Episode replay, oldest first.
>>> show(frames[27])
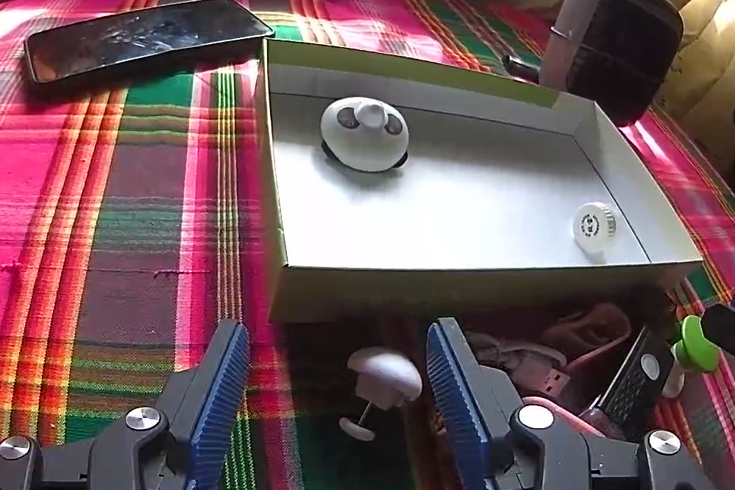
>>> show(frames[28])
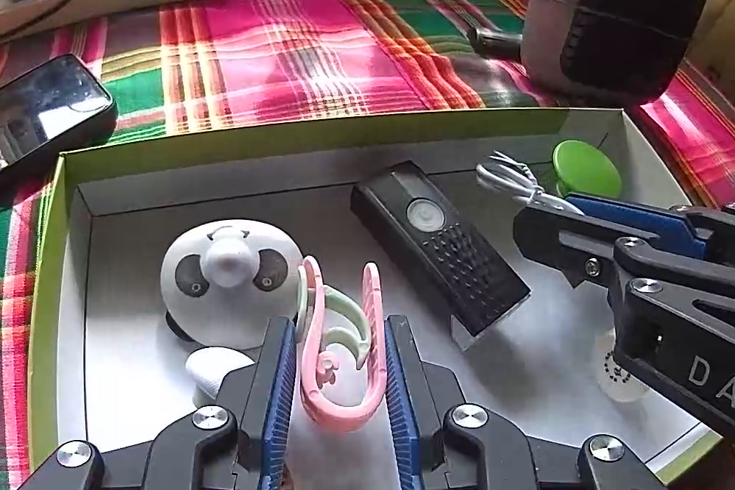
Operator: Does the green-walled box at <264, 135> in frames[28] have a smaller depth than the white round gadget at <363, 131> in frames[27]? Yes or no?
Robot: yes
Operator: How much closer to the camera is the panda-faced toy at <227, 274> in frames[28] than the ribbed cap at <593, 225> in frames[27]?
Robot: 8.8cm
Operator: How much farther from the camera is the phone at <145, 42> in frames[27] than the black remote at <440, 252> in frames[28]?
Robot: 10.4cm
